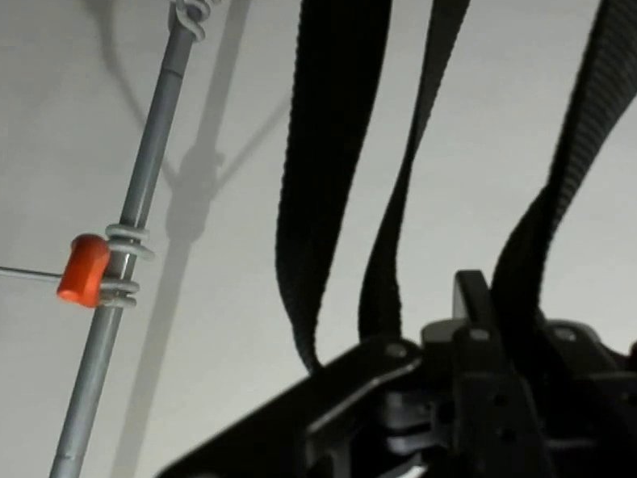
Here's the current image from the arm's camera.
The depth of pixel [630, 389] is 9.7 cm.
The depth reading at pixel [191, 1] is 78.5 cm.
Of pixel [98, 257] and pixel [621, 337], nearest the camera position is pixel [98, 257].
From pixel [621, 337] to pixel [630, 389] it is 69.1 cm.
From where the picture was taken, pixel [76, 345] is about 84.1 cm away.
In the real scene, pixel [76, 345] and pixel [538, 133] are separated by 69.9 cm, point to point.
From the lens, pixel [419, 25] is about 89.9 cm away.
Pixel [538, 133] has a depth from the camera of 81.0 cm.
